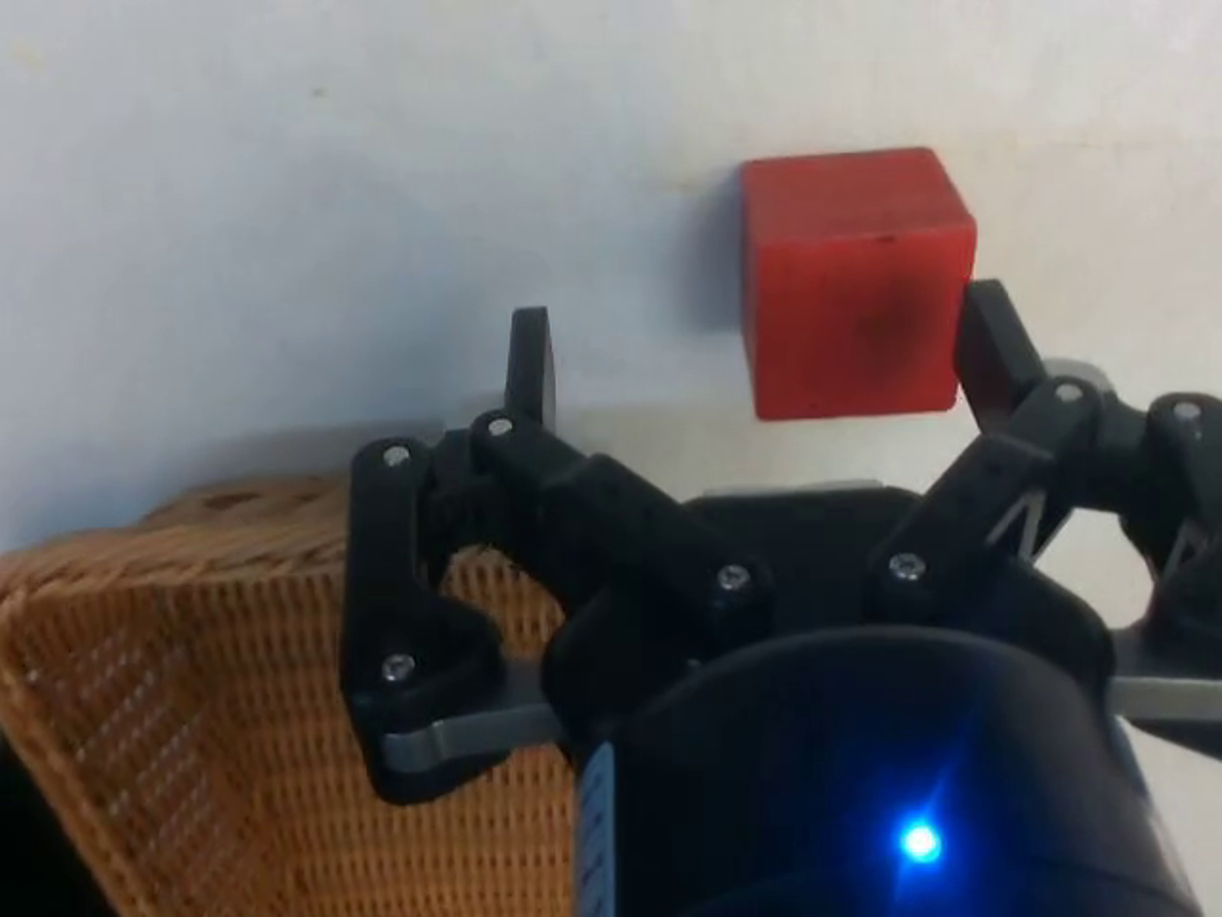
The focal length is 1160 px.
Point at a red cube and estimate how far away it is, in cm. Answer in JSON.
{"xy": [854, 281], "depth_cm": 26.0}
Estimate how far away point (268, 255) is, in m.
0.31
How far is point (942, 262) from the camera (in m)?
0.26
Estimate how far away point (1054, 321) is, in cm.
32.8
